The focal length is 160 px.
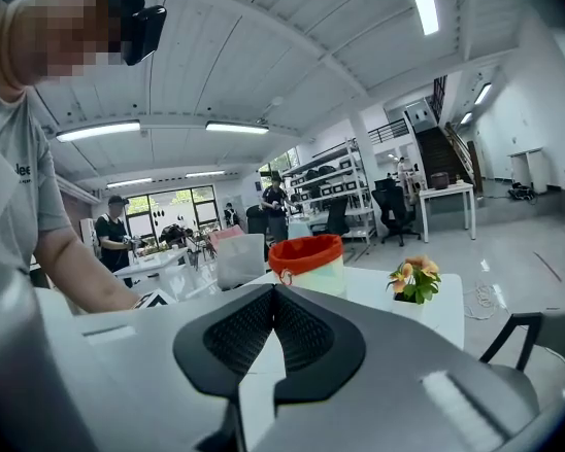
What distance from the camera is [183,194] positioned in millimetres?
4436

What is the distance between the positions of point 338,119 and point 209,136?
2899mm

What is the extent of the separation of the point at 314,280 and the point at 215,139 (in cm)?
380.5

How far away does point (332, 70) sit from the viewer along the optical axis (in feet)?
5.437

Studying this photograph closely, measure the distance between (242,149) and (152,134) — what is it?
244.1cm

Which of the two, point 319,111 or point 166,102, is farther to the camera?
point 319,111

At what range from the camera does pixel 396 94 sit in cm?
193.9

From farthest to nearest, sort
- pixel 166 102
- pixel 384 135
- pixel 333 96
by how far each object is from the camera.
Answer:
1. pixel 384 135
2. pixel 333 96
3. pixel 166 102

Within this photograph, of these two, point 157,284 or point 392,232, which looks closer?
point 157,284

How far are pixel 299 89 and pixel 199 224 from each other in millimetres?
4566

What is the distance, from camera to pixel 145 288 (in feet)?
3.926

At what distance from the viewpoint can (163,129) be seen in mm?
2053

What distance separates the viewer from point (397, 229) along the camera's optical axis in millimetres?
2307

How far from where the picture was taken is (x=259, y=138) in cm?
361.7

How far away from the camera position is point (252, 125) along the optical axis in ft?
7.912

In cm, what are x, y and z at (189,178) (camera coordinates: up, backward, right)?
(148.2, -441.1, -301.3)

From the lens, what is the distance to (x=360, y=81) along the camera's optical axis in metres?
1.959

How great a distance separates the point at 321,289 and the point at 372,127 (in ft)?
31.685

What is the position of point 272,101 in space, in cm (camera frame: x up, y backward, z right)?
(186.9, -192.1, -13.3)

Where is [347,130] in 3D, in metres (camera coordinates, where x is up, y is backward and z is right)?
(4.501, -6.362, 3.193)

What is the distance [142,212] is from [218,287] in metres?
5.268

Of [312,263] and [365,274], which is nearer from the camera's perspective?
[312,263]

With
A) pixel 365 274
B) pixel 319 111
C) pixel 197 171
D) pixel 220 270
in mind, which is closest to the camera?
pixel 365 274
